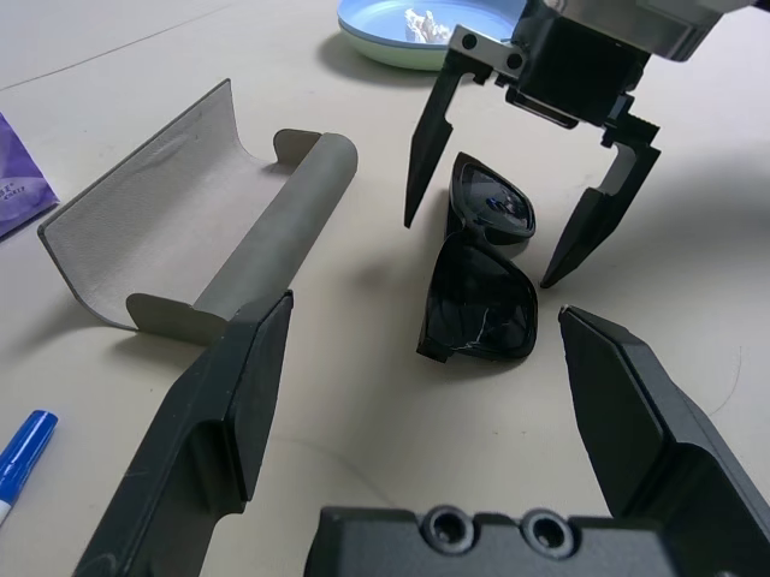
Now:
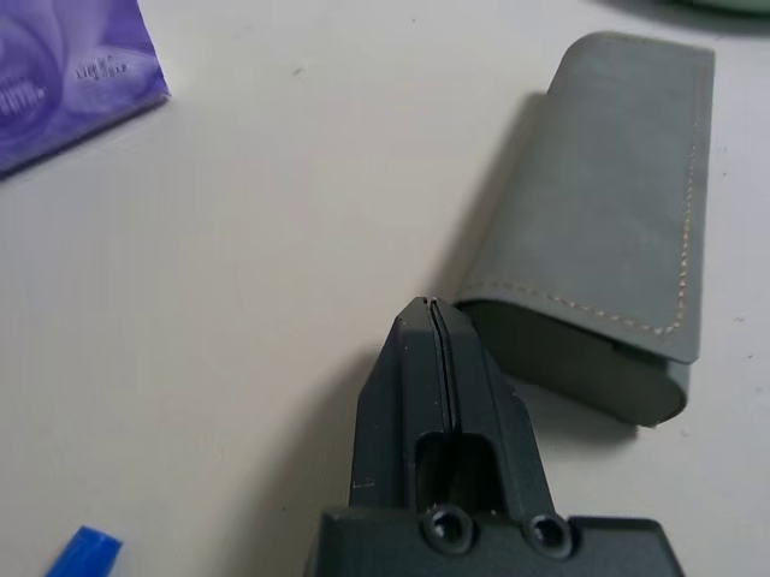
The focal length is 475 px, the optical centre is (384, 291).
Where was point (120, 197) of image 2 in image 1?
[33, 265]
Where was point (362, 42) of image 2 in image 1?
hidden
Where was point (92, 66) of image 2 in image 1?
[1, 191]
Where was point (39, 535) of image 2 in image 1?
[7, 432]
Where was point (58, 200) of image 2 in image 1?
out of view
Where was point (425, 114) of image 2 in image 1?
[233, 177]
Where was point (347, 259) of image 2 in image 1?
[182, 266]
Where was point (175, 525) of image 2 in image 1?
[87, 410]
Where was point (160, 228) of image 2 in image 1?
[62, 276]
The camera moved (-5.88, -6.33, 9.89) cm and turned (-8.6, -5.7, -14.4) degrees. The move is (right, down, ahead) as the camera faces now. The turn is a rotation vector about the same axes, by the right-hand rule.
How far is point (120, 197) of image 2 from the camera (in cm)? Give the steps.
Same point in image 1: (33, 265)
Lens distortion: small
Without the rotation = (33, 265) rotated by (8.6, 5.7, 14.4) degrees = (116, 118)
Disparity in y = 118 − 197 = -79 px
Pixels from centre = 118 − 291 = -173 px
Depth = (focal length × move down − pixels from centre × move ahead) ÷ disparity = (475 × (-6.33) − (-173) × 9.89) ÷ (-79) = (-3006.75 − (-1710.97)) ÷ (-79) = -1295.78 ÷ (-79) = 16.4 cm
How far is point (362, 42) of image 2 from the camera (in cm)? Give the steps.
Same point in image 1: hidden, so can't triangulate
Depth by eye ≈ 23.2 cm
